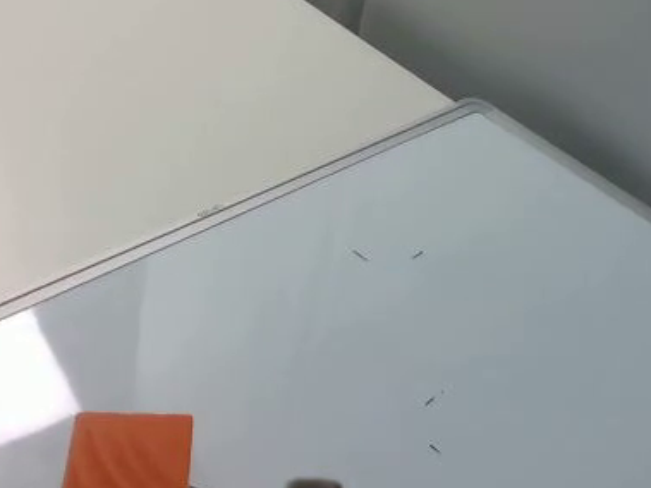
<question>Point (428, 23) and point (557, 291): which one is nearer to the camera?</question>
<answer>Point (557, 291), I think.</answer>
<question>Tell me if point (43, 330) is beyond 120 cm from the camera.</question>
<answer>no</answer>
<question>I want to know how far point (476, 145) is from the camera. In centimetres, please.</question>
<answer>85.4 cm.</answer>
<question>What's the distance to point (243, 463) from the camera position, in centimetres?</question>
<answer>Somewhere near 57.0 cm.</answer>
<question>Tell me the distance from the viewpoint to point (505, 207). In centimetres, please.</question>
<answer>79.3 cm, roughly.</answer>
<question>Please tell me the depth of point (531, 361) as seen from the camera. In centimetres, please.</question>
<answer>Point (531, 361) sits about 66.5 cm away.</answer>
